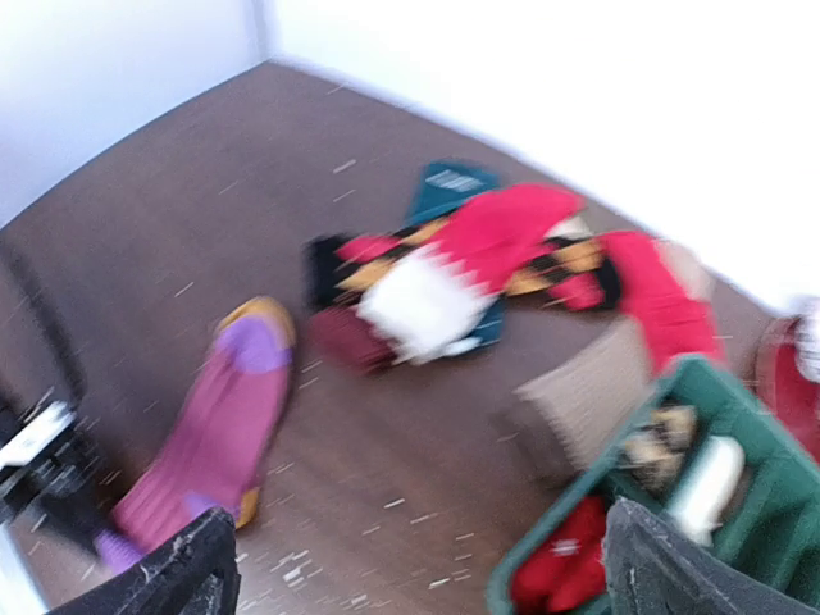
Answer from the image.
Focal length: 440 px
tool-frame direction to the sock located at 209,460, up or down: Down.
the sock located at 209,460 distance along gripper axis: 161 millimeters.
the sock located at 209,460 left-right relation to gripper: Left.
